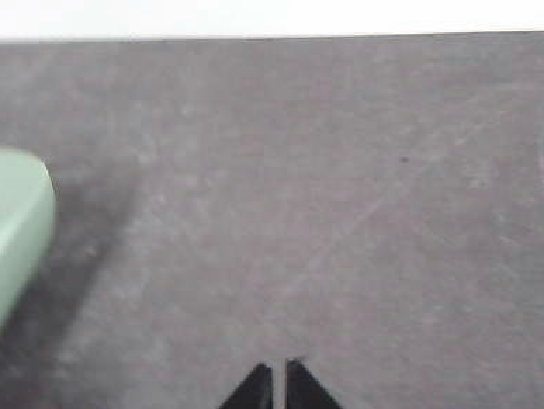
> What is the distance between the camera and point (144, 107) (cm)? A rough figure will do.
54 cm
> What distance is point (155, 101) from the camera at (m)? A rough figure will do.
0.55 m
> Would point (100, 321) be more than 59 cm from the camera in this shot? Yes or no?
no
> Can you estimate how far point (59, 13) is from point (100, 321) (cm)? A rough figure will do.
49 cm
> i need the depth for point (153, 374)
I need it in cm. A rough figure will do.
28 cm
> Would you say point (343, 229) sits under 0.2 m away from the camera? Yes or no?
no
